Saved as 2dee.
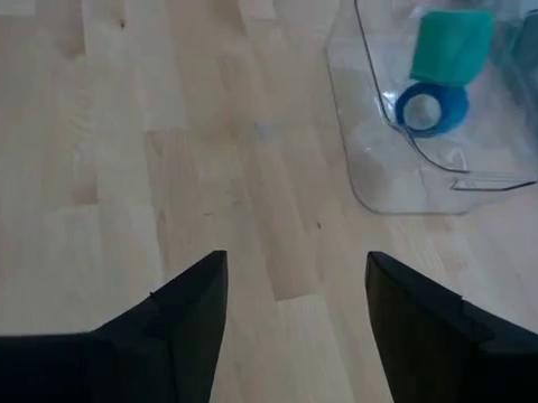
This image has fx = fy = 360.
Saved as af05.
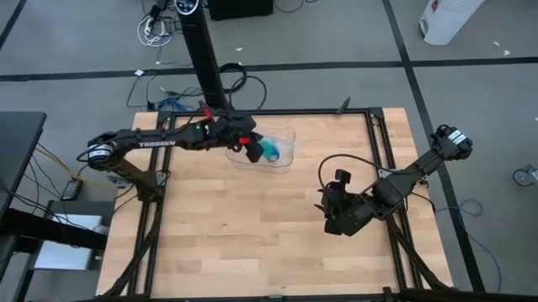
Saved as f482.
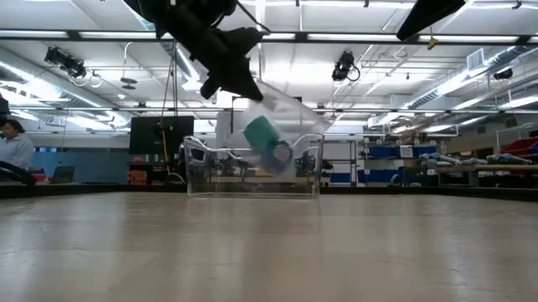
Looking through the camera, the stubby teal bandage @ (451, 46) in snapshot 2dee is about 28.8cm away.
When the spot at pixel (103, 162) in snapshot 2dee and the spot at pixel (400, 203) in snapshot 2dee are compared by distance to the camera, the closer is the spot at pixel (103, 162) in snapshot 2dee.
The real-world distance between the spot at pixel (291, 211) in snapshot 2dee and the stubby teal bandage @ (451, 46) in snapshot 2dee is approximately 18.6cm.
